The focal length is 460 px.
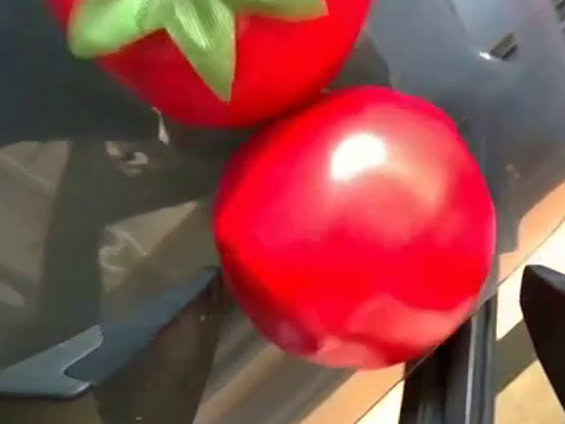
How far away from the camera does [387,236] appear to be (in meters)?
0.09

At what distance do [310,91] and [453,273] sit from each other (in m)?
0.05

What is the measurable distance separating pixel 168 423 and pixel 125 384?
0.02 metres

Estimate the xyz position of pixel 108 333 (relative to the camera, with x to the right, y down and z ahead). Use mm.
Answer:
(-26, 19, 74)

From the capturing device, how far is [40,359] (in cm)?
6.8

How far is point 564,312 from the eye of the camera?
0.273 ft

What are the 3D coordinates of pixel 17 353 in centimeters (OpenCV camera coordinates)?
(-8.6, 4.7, 16.4)

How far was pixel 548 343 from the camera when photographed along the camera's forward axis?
89 millimetres

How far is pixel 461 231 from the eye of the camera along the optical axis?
0.09m

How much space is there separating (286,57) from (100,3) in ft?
0.10

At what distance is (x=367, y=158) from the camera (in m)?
0.09

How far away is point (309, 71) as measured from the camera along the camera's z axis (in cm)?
8.8

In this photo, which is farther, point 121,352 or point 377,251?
point 377,251

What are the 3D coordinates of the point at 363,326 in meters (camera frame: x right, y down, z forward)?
(0.017, 0.024, 0.094)

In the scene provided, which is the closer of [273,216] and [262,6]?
[262,6]

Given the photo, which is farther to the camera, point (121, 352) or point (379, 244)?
point (379, 244)

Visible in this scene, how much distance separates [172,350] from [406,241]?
1.88 inches

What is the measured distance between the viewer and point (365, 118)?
3.77 inches

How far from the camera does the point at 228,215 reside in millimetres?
104

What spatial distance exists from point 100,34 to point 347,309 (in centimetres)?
6.5

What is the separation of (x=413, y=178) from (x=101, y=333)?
62 millimetres
